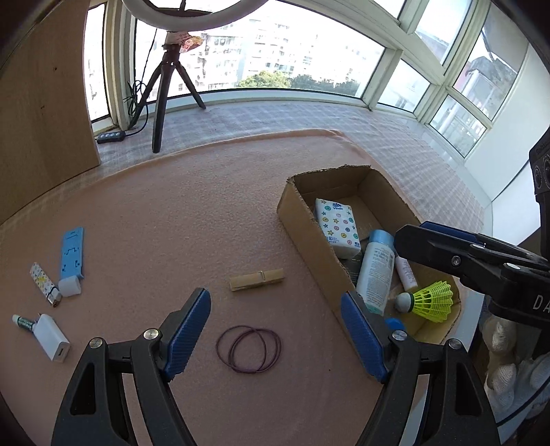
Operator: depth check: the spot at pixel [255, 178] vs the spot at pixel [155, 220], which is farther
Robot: the spot at pixel [255, 178]
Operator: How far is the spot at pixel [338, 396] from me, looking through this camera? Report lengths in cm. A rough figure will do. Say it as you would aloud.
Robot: seventeen centimetres
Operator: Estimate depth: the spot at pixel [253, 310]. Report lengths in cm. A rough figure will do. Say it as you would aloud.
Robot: twenty-one centimetres
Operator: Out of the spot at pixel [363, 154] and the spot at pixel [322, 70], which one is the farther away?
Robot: the spot at pixel [322, 70]
